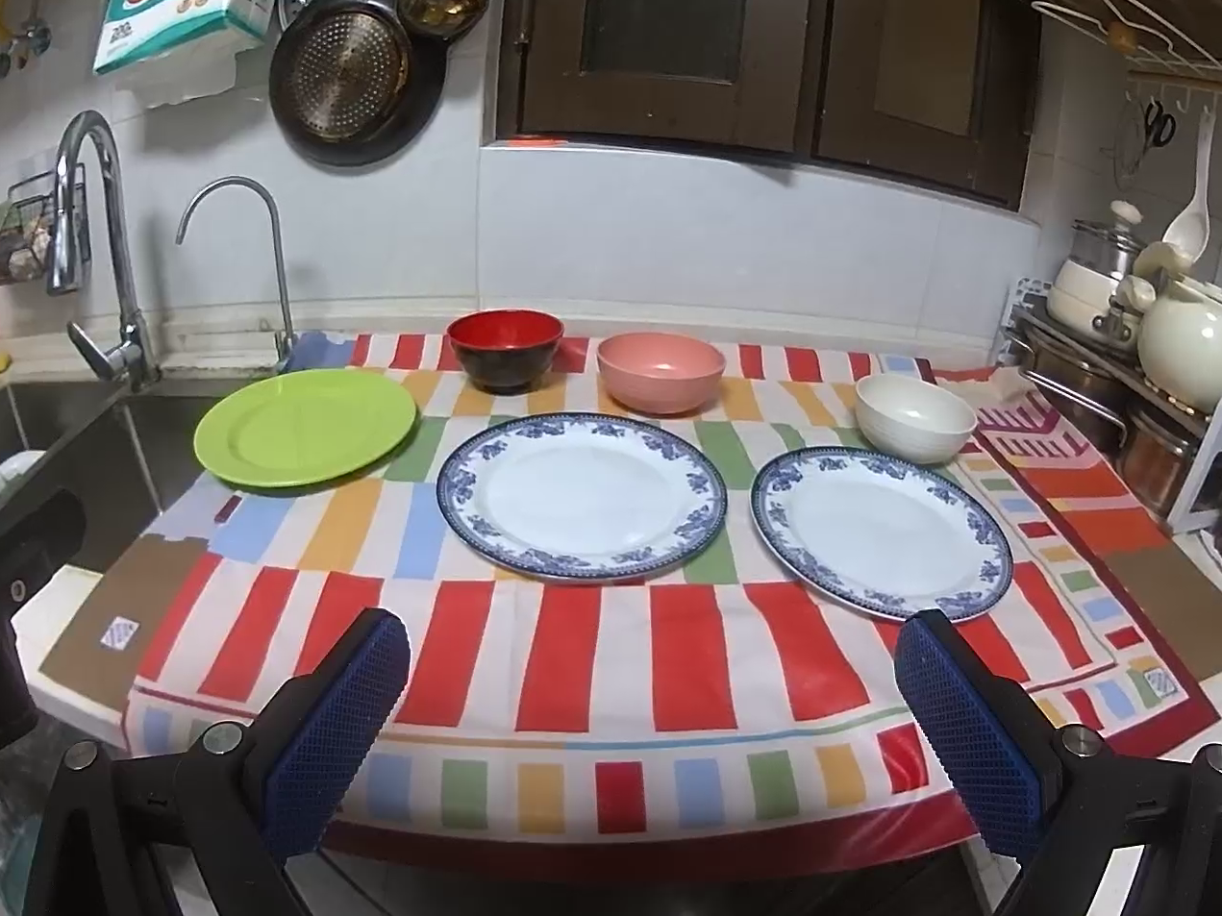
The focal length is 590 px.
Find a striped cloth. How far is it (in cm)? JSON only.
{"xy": [710, 700], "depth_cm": 27.6}
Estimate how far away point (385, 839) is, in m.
0.202
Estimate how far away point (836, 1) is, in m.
0.550
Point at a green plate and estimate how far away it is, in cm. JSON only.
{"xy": [309, 427], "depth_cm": 45.9}
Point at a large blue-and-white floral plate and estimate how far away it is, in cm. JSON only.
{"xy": [565, 496], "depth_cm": 42.0}
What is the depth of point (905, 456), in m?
0.488
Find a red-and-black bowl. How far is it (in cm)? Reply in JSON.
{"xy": [496, 353], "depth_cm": 50.5}
